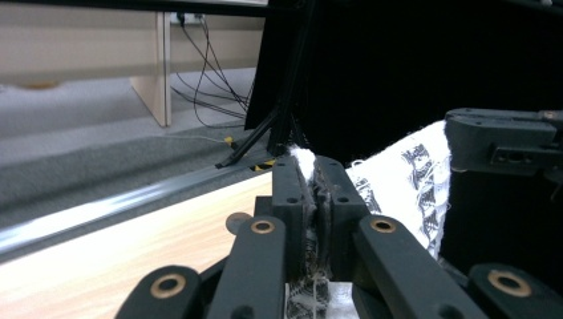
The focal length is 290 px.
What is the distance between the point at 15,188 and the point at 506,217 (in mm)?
1670

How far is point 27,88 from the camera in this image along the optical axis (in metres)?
1.646

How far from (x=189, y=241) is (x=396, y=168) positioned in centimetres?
37.1

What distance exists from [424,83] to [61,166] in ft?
4.909

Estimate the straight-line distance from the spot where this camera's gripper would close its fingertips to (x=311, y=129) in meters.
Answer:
1.368

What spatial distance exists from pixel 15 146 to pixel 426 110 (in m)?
1.718

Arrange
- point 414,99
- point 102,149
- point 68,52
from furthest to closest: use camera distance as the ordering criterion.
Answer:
1. point 102,149
2. point 68,52
3. point 414,99

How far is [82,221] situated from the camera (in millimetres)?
1066

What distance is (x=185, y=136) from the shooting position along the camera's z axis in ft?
5.236

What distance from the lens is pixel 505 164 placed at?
125mm

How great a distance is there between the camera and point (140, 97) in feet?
5.917

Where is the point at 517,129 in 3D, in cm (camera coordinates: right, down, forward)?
(9.9, -1.2, 11.9)

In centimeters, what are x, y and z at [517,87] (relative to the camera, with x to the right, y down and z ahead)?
(63.6, -19.2, 76.5)

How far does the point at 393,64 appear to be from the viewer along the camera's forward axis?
1.018 metres

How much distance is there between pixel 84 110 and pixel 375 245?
75.49 inches

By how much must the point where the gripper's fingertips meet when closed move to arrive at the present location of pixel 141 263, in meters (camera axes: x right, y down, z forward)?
(-0.194, 0.132, 0.265)

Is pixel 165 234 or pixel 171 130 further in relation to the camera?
pixel 171 130

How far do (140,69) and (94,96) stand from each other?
1.859ft

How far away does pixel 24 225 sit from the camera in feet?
3.287

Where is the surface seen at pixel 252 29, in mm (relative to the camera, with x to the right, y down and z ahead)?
(-150, -711, 1584)

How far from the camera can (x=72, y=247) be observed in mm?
375

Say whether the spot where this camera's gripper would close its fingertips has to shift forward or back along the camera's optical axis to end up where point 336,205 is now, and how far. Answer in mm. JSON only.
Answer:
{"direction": "back", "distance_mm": 37}

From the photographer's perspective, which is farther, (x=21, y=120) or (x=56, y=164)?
(x=21, y=120)

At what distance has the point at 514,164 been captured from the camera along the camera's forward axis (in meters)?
0.123

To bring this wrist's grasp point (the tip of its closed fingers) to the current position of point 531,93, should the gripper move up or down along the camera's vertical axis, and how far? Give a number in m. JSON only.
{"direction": "up", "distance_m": 0.176}

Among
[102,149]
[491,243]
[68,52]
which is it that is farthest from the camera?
[102,149]

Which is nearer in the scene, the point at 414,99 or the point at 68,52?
the point at 414,99
